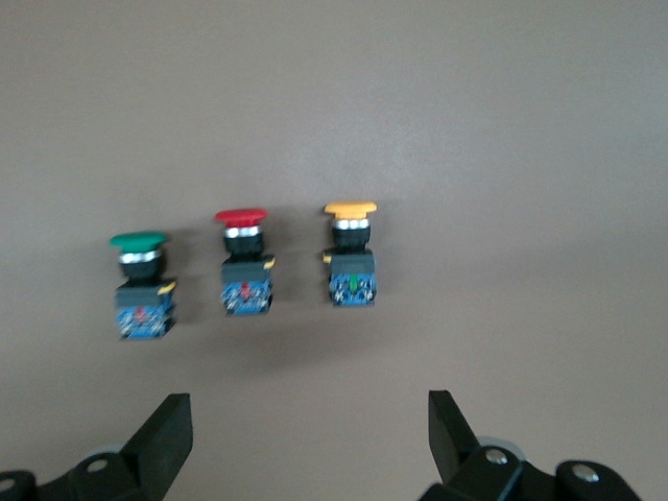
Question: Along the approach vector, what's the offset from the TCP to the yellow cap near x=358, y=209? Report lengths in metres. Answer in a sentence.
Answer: Depth-wise, along the approach, the yellow cap near x=358, y=209 lies in front of the fingers by 0.146 m.

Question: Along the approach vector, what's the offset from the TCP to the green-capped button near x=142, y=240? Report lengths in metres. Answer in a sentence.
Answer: Depth-wise, along the approach, the green-capped button near x=142, y=240 lies in front of the fingers by 0.140 m.

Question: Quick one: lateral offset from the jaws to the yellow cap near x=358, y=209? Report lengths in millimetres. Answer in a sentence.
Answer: Centering the tool tip on the yellow cap near x=358, y=209 calls for a sideways translation of 29 mm to the right.

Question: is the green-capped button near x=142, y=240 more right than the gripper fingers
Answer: No.

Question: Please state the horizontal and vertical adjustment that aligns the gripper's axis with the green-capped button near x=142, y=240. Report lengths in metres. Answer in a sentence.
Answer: In the gripper's frame, pointing the fingers straight at the green-capped button near x=142, y=240 calls for a shift of 0.130 m to the left and 0.053 m up.

